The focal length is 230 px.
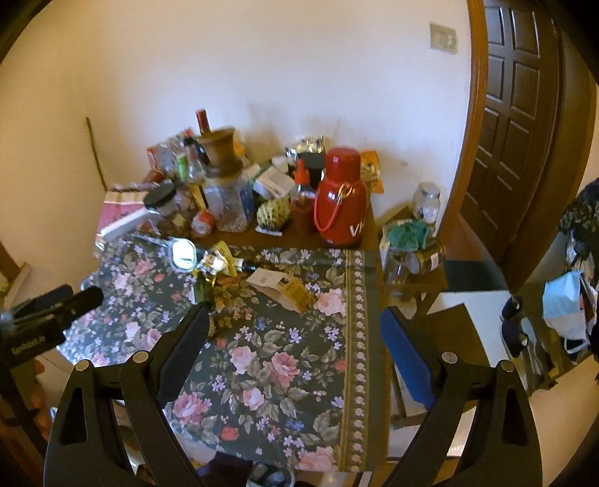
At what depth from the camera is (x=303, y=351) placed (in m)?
0.331

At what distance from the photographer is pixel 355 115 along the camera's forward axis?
58.1cm

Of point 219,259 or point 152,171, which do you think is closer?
point 219,259

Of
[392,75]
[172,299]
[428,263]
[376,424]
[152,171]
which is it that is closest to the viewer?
[376,424]

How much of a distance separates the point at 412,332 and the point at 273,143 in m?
0.716

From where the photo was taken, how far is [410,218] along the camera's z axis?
75.3cm

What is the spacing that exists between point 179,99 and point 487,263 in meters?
1.952

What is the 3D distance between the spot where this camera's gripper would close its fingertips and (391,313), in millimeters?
54

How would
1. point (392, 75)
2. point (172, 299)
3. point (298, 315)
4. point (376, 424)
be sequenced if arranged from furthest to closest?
1. point (392, 75)
2. point (172, 299)
3. point (298, 315)
4. point (376, 424)

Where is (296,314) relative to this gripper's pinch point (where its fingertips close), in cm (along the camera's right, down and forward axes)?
(0.6, 7.6, 25.0)

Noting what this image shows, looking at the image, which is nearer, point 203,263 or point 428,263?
point 203,263

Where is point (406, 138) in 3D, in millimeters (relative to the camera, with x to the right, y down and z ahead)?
(351, -337, 595)

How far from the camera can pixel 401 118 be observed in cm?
55.3

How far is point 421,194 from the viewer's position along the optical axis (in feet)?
2.191

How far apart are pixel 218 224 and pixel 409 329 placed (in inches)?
21.11

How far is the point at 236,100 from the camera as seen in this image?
0.592m

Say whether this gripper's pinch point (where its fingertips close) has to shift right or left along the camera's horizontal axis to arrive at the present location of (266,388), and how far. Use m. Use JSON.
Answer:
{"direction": "left", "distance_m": 0.039}

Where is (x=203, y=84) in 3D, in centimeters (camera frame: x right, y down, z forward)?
(-28.1, -51.4, 55.5)

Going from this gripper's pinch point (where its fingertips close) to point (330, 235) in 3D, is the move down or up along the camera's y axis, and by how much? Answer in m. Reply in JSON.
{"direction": "up", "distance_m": 0.060}

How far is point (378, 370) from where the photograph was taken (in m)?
0.290

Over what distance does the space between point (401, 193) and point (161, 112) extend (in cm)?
90.7

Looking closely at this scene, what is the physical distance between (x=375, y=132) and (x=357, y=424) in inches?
28.10

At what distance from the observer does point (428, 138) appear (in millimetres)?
573

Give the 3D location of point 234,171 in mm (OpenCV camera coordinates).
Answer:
(-125, -164, 466)

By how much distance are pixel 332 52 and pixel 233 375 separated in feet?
2.514

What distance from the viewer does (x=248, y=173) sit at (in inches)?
23.19

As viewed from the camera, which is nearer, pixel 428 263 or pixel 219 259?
pixel 219 259
